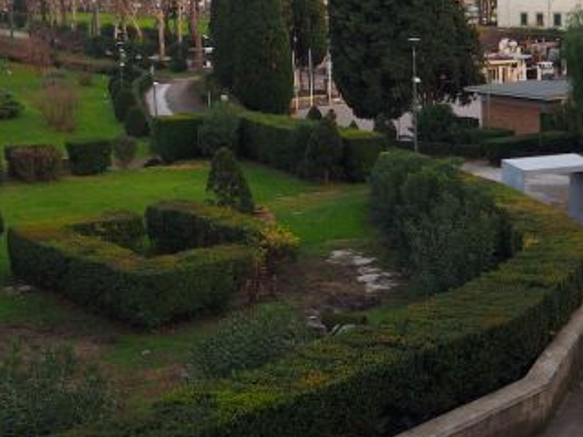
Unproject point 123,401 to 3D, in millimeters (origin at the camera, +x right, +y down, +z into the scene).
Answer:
(-1564, 1718, 10068)

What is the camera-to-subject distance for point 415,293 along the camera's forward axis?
15186 millimetres

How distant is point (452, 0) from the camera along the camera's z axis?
127 feet

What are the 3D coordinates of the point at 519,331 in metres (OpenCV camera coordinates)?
(2.52, 1.26, 10.99)

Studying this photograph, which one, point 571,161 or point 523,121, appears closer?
point 571,161

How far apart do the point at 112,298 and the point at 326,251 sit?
17.5 ft

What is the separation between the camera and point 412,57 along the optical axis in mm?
38577

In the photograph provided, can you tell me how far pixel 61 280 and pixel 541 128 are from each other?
23.6 meters

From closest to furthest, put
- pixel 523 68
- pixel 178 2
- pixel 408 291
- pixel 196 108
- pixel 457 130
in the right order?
pixel 408 291
pixel 457 130
pixel 196 108
pixel 523 68
pixel 178 2

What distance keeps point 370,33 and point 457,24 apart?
3.58 metres

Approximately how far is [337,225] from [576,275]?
30.7 feet

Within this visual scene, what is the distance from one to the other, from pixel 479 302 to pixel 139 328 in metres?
5.55

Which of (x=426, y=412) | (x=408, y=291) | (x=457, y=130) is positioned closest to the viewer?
(x=426, y=412)

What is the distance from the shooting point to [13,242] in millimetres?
17843

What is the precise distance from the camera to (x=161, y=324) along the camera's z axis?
14861mm

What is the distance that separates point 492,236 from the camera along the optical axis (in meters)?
15.1

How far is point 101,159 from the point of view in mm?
30481

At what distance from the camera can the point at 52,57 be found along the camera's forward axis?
6373 cm

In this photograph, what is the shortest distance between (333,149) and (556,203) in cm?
960

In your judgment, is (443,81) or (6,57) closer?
(443,81)

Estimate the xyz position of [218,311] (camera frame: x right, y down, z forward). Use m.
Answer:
(-1.06, 1.37, 15.50)

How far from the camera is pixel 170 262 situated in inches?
602

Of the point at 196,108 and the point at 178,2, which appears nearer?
the point at 196,108
